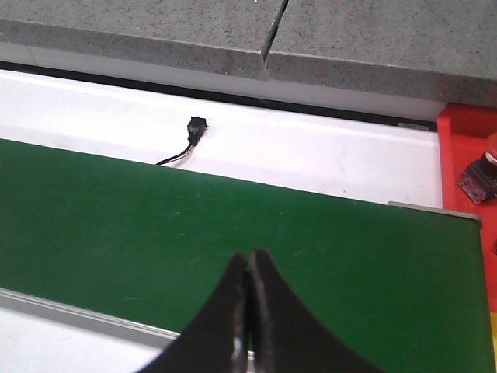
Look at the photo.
distance from camera to the red tray seen at (464, 126)?
~459 mm.
The red tray seen at (464, 126) is on the left or the right of the end effector?
Right.
